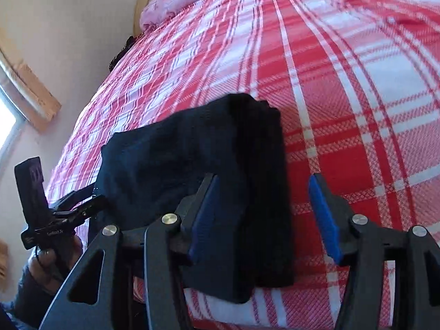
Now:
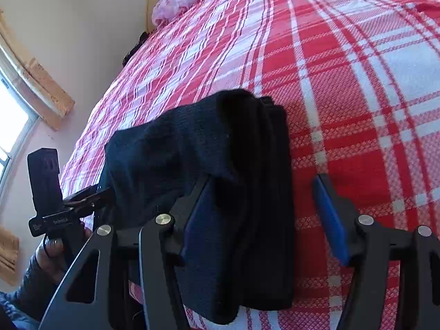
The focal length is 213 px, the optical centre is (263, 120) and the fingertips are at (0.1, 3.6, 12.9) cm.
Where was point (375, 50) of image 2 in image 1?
[358, 61]
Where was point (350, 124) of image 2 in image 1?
[336, 124]
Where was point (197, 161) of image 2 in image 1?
[202, 161]
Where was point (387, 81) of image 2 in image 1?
[368, 88]
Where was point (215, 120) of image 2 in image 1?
[225, 122]
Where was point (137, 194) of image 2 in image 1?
[141, 194]
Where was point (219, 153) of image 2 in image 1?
[224, 152]
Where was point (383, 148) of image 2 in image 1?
[365, 143]
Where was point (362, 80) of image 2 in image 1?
[347, 87]
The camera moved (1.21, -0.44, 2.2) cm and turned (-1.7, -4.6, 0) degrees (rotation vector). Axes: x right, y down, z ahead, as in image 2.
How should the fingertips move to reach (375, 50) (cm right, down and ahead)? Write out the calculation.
Match in image 1: (358, 61)
Lens distortion: too large to triangulate
Depth by eye ~ 14.4 cm
Right of the camera ~ 8.8 cm
Down from the camera ~ -5.5 cm
Offset = (right, down, depth) - fingertips = (8.8, -5.5, 14.4) - (0.1, 3.6, 12.9) = (8.7, -9.1, 1.5) cm
If I closed now, would that point be between the fingertips? no
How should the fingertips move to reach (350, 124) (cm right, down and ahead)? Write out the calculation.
Match in image 1: (336, 124)
Lens distortion: small
With the camera's turn undone = (336, 124) rotated by (1.7, 4.6, 0) degrees = (356, 118)
Shift in x = 356 - 350 = 6 px, too small to triangulate
Depth by eye ~ 12.9 cm
Right of the camera ~ 5.6 cm
Down from the camera ~ 0.2 cm
Offset = (right, down, depth) - fingertips = (5.6, 0.2, 12.9) - (0.1, 3.6, 12.9) = (5.5, -3.4, 0.0) cm
If I closed now, would that point be between the fingertips? no
